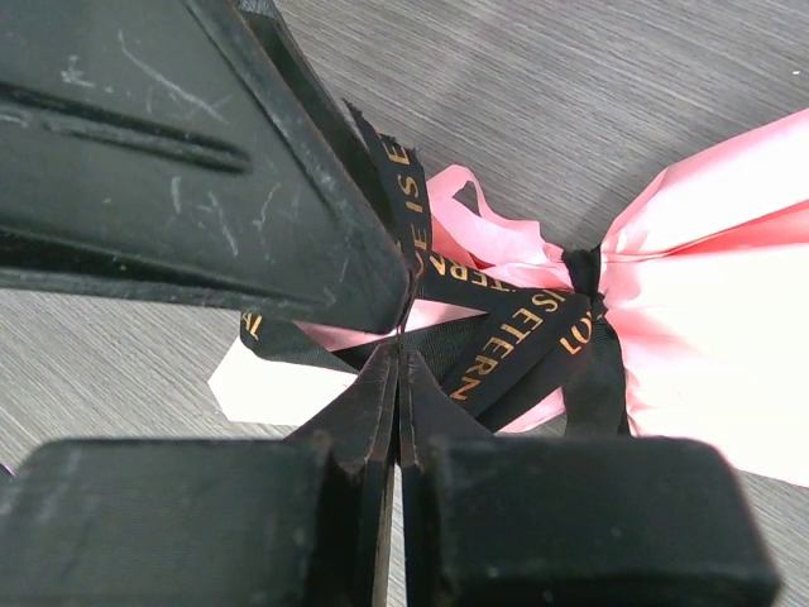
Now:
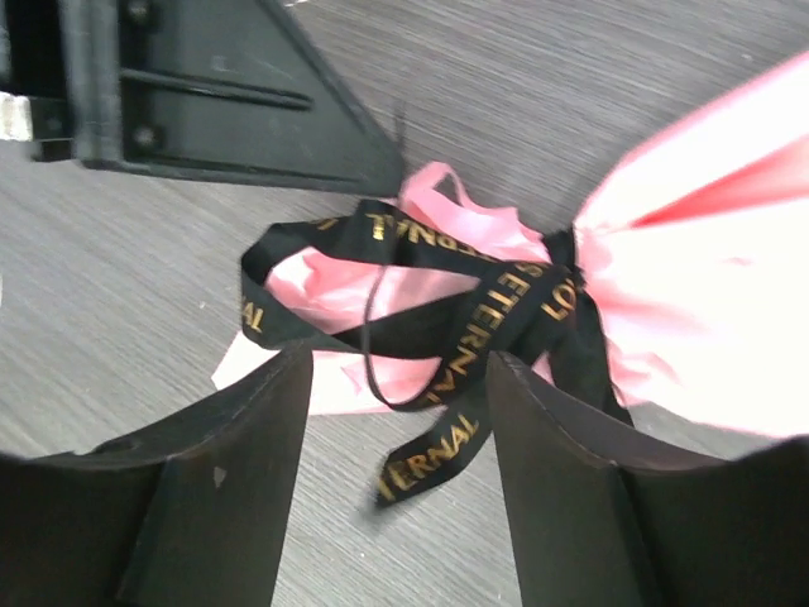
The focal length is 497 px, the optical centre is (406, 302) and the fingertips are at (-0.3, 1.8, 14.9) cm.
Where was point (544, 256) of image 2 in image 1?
[564, 277]
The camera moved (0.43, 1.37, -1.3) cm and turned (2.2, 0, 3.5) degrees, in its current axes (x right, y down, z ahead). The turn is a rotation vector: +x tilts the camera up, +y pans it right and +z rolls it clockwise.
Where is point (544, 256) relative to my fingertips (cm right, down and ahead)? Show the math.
Same point in image 1: (564, 277)
Lens distortion: small
With the camera's turn undone = (564, 277) rotated by (-2.2, 0, -3.5) degrees = (563, 287)
Disparity in y = 287 - 256 = 31 px
Pixels from centre = 287 - 302 = -15 px
Depth = (focal length * move down - pixels from centre * move ahead) / disparity = (497 * 1.37 - (-15) * (-1.3)) / 31 = (680.89 - 19.5) / 31 = 661.39 / 31 = 21.3 cm
Right of the camera = (x - centre x) * depth / focal length = (544 - 406) * 21.3 / 497 = 5.9 cm
Down from the camera = (y - centre y) * depth / focal length = (256 - 302) * 21.3 / 497 = -2.0 cm
Offset = (right, down, depth) - fingertips = (5.9, -2.0, 21.3) - (-0.3, 1.8, 14.9) = (6.2, -3.8, 6.4) cm
Between the fingers? no
